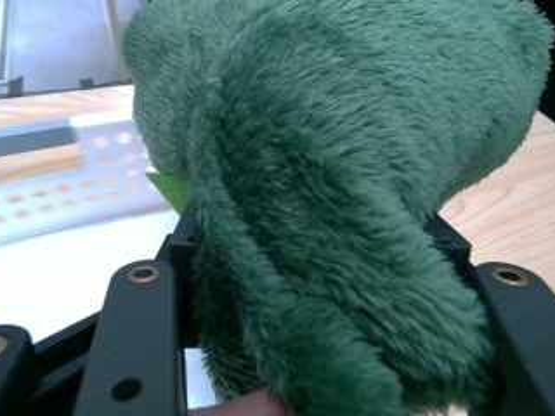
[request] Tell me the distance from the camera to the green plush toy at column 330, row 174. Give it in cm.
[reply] Close to 6.6 centimetres.
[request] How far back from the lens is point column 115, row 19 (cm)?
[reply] I'd estimate 137.1 centimetres.
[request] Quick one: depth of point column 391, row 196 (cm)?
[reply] It's about 6.7 centimetres away.
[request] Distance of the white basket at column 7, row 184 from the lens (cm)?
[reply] The white basket at column 7, row 184 sits about 22.8 centimetres away.
